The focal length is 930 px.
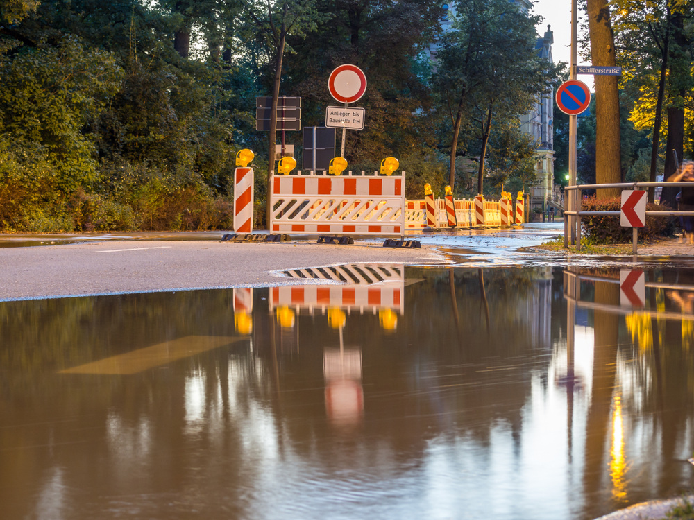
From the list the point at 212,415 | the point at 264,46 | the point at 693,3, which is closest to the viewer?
the point at 212,415

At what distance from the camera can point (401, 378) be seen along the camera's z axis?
5000mm

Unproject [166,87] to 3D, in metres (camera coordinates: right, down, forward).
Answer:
(-6.47, -6.20, 33.44)

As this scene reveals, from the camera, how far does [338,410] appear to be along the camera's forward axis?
4.28 m

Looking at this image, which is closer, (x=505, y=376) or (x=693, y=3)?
(x=505, y=376)

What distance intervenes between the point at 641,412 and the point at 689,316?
146 inches

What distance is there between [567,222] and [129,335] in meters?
13.0

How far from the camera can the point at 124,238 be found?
70.1ft

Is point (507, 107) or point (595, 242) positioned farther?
point (507, 107)

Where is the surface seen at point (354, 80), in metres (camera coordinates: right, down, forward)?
(0.16, -3.93, 20.30)

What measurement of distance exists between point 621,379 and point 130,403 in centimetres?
256

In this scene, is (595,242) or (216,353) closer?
(216,353)

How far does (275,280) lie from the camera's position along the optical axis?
1058 cm

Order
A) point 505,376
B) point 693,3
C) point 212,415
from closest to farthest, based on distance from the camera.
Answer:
point 212,415
point 505,376
point 693,3

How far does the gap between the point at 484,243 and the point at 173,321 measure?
589 inches

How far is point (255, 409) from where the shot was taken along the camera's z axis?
4.27 metres

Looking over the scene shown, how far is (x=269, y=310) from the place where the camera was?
310 inches

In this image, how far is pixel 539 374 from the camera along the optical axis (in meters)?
5.13

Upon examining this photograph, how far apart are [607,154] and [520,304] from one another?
1441 centimetres

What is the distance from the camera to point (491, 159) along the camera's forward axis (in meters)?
66.0

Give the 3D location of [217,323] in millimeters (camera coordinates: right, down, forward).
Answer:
(-994, 488, 7141)

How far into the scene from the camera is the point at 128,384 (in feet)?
16.0

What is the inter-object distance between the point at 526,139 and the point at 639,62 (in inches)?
1297
